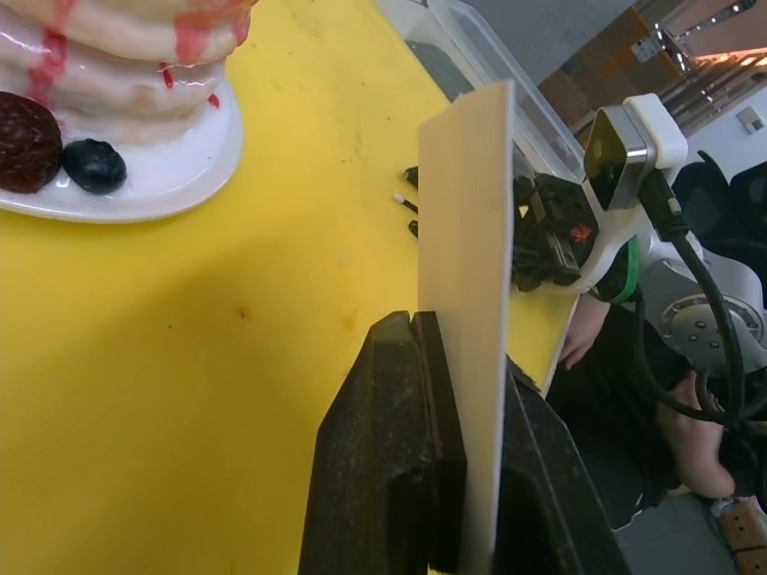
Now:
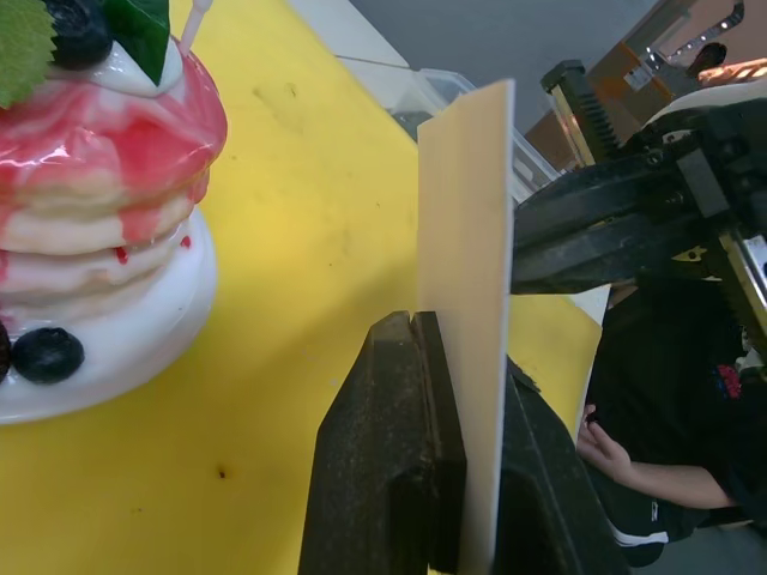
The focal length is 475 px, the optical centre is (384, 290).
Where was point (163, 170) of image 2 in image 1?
out of view
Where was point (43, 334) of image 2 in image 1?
[91, 144]
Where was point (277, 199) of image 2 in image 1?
[295, 91]
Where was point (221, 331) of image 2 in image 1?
[243, 192]
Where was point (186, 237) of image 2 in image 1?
[215, 97]
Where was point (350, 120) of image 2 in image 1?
[365, 36]
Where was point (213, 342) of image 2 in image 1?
[237, 200]
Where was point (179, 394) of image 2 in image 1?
[205, 237]
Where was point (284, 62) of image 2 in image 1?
out of view
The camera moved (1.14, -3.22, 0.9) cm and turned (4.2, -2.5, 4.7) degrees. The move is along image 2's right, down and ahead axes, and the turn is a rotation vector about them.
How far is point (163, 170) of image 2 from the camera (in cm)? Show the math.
Same point in image 1: out of view, so can't triangulate
Depth ≈ 10.6 cm
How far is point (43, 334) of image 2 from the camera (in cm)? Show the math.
Same point in image 1: (91, 144)
Lens distortion: small
Without the rotation = (91, 144) rotated by (-4.2, 2.5, -4.7) degrees = (115, 207)
Parallax in y = 207 − 334 = -127 px
Pixels from centre = 207 − 290 = -83 px
Depth = (focal length × move down − pixels from centre × move ahead) / parallax = (475 × (-3.22) − (-83) × 0.9) / (-127) = (-1529.5 − (-74.7)) / (-127) = -1454.8 / (-127) = 11.5 cm
